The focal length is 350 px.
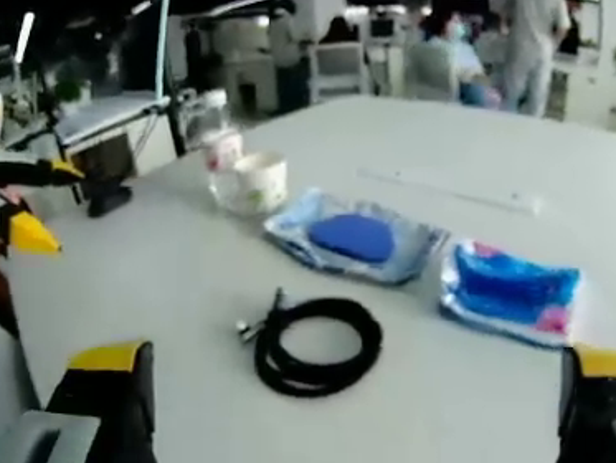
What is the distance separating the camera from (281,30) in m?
3.149

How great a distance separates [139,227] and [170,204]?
0.078 m

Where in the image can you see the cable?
[317,343]

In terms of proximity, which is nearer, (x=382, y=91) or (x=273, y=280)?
(x=273, y=280)

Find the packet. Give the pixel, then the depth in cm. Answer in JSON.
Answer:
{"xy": [514, 288], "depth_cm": 28.0}

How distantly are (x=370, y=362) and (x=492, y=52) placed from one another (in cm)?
320.7

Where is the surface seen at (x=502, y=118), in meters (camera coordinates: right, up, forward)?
(0.538, 0.308, 0.825)

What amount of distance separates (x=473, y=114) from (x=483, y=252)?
69.5 centimetres

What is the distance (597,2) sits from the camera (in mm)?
3054

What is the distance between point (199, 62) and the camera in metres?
4.619

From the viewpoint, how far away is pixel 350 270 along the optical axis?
1.189 feet

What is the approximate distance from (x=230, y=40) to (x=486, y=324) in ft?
18.057

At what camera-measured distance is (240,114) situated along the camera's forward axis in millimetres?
4344

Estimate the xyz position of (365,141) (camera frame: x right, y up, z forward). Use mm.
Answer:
(125, 196, 738)

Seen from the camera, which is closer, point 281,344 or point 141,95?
point 281,344

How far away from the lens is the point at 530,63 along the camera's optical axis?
1.951m

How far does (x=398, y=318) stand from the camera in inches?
12.09

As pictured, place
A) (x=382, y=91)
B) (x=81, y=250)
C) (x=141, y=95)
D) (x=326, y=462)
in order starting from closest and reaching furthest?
(x=326, y=462) < (x=81, y=250) < (x=141, y=95) < (x=382, y=91)

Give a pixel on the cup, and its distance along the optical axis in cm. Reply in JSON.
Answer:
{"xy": [255, 181], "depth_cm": 44.8}

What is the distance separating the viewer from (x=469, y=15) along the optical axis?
8.445 feet
